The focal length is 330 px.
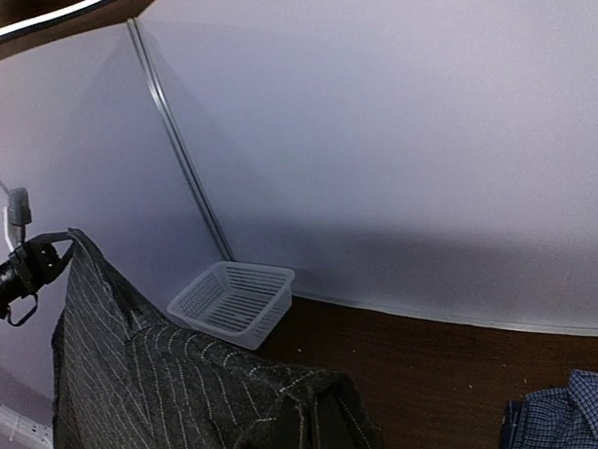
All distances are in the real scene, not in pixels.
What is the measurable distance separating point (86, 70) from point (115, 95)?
11.6 centimetres

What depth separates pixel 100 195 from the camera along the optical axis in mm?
771

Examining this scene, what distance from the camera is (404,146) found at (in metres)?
0.589

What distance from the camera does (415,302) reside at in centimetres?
76.3

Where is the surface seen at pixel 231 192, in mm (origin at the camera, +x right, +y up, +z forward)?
(-197, 93, 948)

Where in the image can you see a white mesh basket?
[230,301]

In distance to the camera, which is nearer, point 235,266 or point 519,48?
point 519,48

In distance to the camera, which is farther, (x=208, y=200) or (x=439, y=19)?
(x=208, y=200)

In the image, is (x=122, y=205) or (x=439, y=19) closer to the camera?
(x=439, y=19)

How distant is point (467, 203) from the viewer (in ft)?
1.864

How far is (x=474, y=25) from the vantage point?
0.402 metres

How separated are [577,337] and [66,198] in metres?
1.228

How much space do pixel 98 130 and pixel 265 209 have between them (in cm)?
51.4

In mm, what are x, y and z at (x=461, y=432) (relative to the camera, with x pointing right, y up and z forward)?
(284, -369, 455)

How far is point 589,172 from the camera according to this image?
1.309 ft

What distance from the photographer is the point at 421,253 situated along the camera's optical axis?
2.247 feet

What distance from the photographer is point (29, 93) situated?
1.898 feet

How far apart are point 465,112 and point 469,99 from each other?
2.5cm
